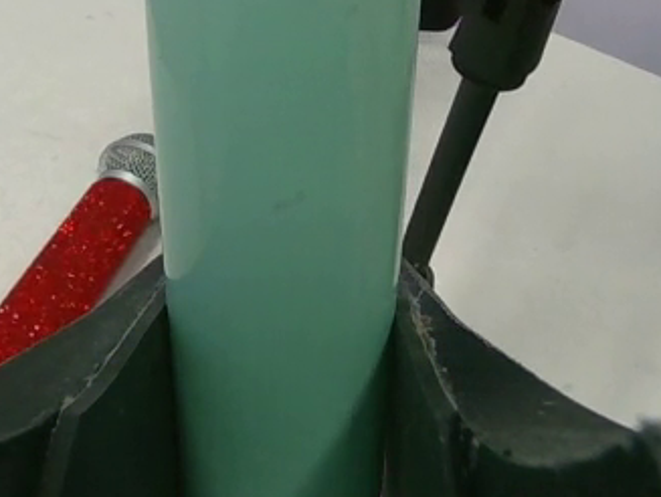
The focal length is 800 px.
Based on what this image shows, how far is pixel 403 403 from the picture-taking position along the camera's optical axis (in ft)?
0.324

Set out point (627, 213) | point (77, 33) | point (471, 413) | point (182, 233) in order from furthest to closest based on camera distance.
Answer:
point (77, 33)
point (627, 213)
point (182, 233)
point (471, 413)

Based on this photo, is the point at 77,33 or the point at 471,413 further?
the point at 77,33

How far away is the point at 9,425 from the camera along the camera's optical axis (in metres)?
0.072

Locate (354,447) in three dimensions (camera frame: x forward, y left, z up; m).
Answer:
(0.115, -0.003, -0.028)

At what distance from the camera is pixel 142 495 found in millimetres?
101

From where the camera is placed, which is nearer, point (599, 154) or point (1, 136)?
point (1, 136)

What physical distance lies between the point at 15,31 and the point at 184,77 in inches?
22.13

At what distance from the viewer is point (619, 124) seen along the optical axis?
0.634 meters

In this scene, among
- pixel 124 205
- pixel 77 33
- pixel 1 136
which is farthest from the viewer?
pixel 77 33

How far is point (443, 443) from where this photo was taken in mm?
70

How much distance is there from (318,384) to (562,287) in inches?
16.45

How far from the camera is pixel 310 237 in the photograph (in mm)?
96

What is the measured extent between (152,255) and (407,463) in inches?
15.02

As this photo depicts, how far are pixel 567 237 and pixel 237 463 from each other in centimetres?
45.3

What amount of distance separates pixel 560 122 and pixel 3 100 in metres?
0.415

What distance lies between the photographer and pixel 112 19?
617 millimetres

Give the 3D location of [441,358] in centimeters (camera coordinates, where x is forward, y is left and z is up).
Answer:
(9.5, -1.3, -1.3)

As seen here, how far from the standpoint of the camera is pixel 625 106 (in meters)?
0.655

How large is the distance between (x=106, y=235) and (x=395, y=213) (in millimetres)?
339

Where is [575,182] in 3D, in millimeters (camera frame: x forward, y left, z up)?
(572, -176, 48)

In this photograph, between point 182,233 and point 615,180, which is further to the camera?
point 615,180

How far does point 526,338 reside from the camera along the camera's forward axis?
46.6 centimetres
